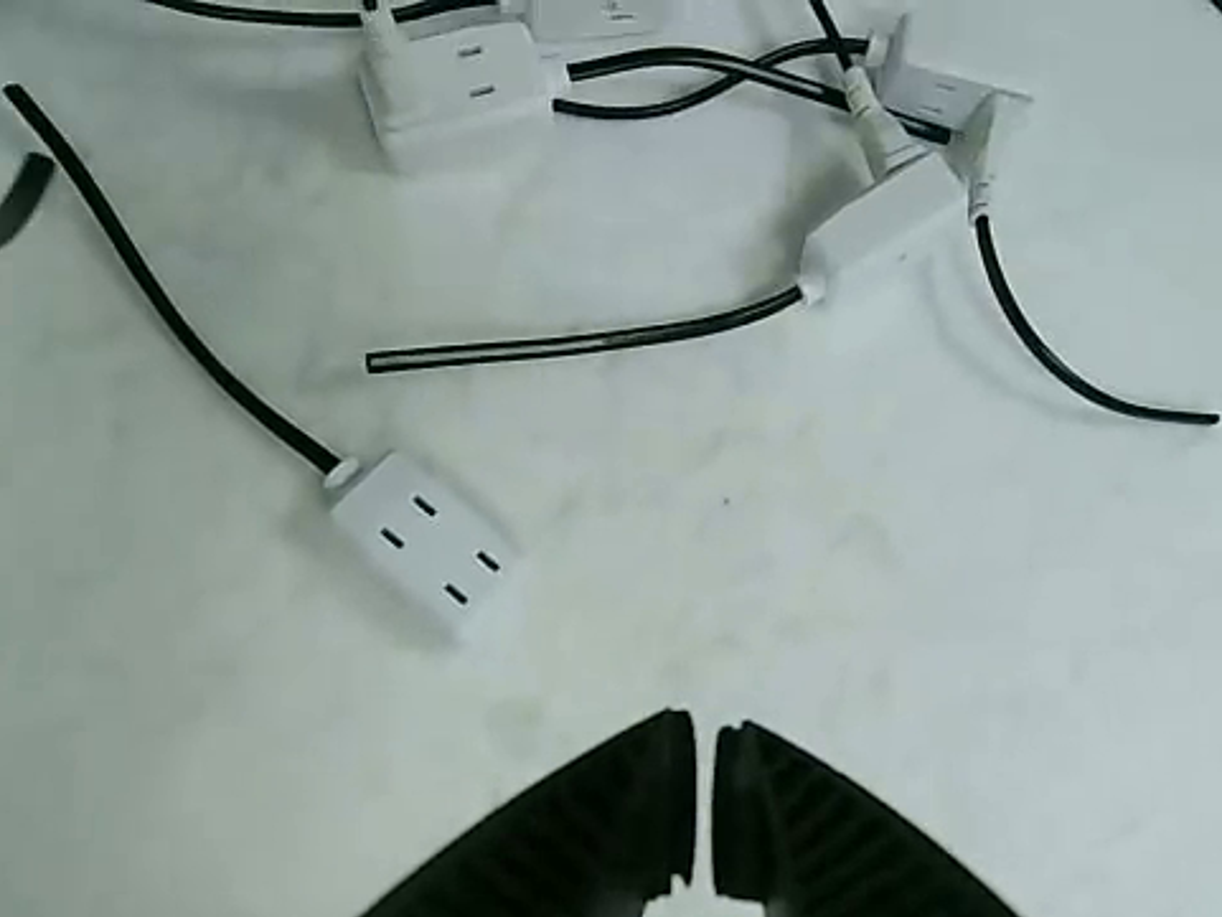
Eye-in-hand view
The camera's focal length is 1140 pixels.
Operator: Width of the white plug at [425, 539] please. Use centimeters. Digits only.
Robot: 2.9
